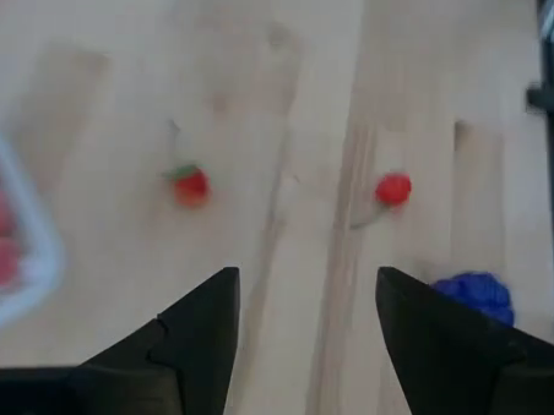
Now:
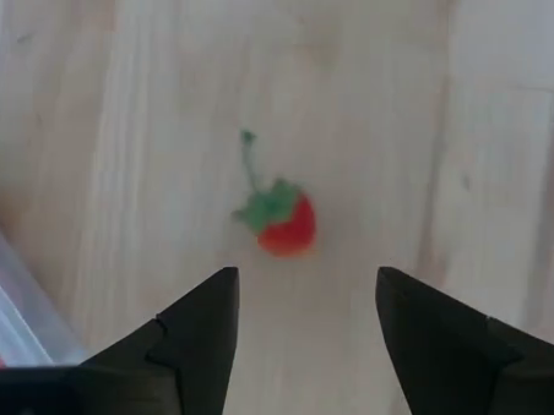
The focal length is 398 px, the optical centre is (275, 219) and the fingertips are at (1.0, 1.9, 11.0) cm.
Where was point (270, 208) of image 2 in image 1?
[180, 171]
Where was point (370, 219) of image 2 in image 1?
[240, 192]
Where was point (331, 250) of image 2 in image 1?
[216, 206]
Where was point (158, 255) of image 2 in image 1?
[106, 192]
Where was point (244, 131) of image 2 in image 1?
[172, 121]
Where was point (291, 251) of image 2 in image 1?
[191, 201]
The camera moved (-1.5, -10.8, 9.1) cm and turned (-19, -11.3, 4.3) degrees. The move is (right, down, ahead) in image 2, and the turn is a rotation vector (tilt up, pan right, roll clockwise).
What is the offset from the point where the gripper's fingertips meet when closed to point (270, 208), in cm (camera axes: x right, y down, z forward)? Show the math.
Same point in image 1: (180, 171)
Lens distortion: small
Corrected for the turn = (180, 171) rotated by (19, 11.3, -4.3) degrees = (247, 35)
Disparity in y = 35 - 208 = -173 px
Pixels from centre = 35 - 219 = -184 px
Depth = (focal length * move down - pixels from centre * move ahead) / disparity = (398 * (-10.8) - (-184) * 9.1) / (-173) = (-4298.4 - (-1674.4)) / (-173) = -2624 / (-173) = 15.2 cm
Right of the camera = (x - centre x) * depth / focal length = (270 - 275) * 15.2 / 398 = -0.2 cm
Down from the camera = (y - centre y) * depth / focal length = (208 - 219) * 15.2 / 398 = -0.4 cm
Offset = (right, down, depth) - fingertips = (-0.2, -0.4, 15.2) - (1.0, 1.9, 11.0) = (-1.2, -2.3, 4.2) cm
Is that point where the fingertips would close? no
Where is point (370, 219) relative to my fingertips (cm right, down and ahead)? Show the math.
Same point in image 1: (240, 192)
Lens distortion: small
Corrected for the turn = (240, 192) rotated by (19, 11.3, -4.3) degrees = (312, 50)
Disparity in y = 50 - 219 = -169 px
Pixels from centre = 50 - 219 = -169 px
Depth = (focal length * move down - pixels from centre * move ahead) / disparity = (398 * (-10.8) - (-169) * 9.1) / (-169) = (-4298.4 - (-1537.9)) / (-169) = -2760.5 / (-169) = 16.3 cm
Right of the camera = (x - centre x) * depth / focal length = (370 - 275) * 16.3 / 398 = 3.9 cm
Down from the camera = (y - centre y) * depth / focal length = (219 - 219) * 16.3 / 398 = 0.0 cm
Offset = (right, down, depth) - fingertips = (3.9, 0.0, 16.3) - (1.0, 1.9, 11.0) = (2.9, -1.9, 5.3) cm
Is that point where the fingertips would close? no
